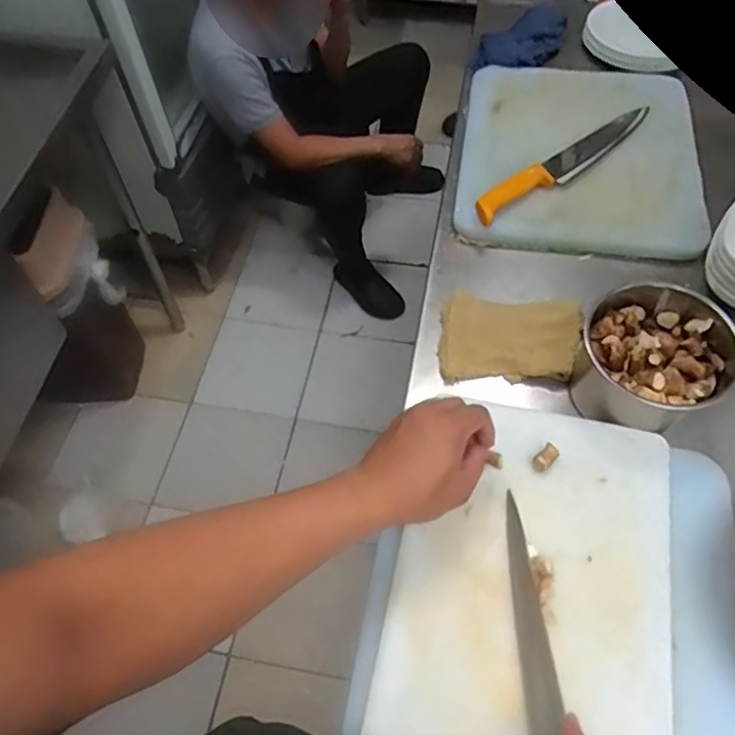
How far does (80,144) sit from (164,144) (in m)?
0.233

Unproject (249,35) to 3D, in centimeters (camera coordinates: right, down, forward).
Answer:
(-26.4, -74.1, 135.1)

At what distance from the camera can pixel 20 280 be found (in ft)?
3.462

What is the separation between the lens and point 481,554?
580mm

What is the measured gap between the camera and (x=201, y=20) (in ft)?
4.429

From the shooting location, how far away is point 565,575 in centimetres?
56.5

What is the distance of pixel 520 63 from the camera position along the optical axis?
40.13 inches

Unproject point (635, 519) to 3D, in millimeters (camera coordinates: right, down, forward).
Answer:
(260, 148, 588)

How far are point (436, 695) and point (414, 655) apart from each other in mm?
36

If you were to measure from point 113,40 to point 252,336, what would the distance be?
0.884 m

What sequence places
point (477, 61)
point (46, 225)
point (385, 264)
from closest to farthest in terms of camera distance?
point (477, 61), point (46, 225), point (385, 264)

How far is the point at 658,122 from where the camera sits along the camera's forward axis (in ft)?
2.990

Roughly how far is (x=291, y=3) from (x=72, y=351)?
1002 mm

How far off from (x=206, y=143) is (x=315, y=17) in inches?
16.27

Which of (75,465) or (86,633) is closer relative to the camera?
(86,633)

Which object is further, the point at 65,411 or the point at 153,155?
the point at 65,411

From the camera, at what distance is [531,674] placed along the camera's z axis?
514 mm

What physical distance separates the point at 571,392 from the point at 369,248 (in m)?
1.258

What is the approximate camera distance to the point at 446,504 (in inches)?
20.95

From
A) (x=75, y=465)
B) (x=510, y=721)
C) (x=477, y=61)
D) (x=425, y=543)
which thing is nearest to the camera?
(x=510, y=721)

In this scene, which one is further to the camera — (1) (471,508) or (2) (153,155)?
(2) (153,155)

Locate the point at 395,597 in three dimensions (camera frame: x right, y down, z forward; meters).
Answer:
(0.026, 0.214, 0.563)

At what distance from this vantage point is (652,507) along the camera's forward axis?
59.5cm
